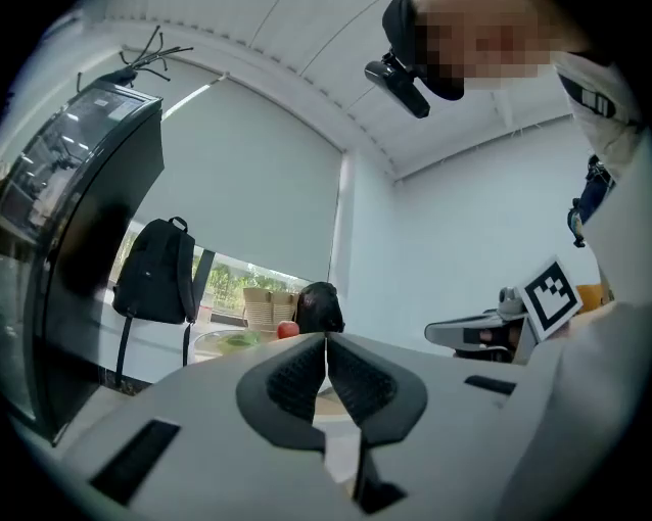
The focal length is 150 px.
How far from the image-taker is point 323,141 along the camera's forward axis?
169.8cm

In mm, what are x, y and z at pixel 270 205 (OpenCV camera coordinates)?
(-423, -416, 1102)

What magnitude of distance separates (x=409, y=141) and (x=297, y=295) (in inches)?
106.08

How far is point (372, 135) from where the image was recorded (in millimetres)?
1933

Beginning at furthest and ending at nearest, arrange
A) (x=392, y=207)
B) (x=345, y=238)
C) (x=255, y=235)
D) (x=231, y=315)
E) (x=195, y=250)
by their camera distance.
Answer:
(x=392, y=207), (x=345, y=238), (x=255, y=235), (x=231, y=315), (x=195, y=250)

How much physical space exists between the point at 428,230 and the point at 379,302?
4.066 feet

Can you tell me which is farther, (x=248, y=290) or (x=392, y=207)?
(x=392, y=207)

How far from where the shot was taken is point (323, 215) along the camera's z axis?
1.457 meters

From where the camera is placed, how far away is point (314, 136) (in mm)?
1601

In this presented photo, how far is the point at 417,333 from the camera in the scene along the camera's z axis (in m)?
1.568

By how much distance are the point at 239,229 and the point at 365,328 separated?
1237 millimetres

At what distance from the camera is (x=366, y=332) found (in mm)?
1250

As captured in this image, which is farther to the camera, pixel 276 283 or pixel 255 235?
pixel 276 283

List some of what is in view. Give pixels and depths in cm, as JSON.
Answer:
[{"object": "apple", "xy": [287, 329], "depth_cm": 50.4}]

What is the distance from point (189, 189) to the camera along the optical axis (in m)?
0.733

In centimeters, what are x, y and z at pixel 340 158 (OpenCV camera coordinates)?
(20.5, -138.7, 188.1)

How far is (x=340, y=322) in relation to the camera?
97.2 cm

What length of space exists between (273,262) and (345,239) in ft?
2.211
